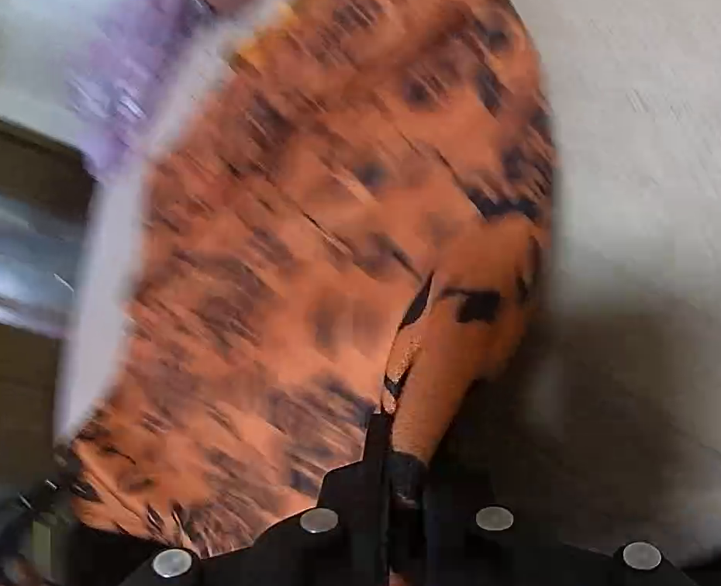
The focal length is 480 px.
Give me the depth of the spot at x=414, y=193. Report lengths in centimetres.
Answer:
20.1 centimetres
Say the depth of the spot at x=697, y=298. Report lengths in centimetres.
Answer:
11.1 centimetres
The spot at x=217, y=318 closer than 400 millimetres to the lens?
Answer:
yes
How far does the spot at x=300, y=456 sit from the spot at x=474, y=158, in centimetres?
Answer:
14.8 centimetres
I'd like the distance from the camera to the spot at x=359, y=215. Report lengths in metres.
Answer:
0.222 metres
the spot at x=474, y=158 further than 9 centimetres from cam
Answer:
yes
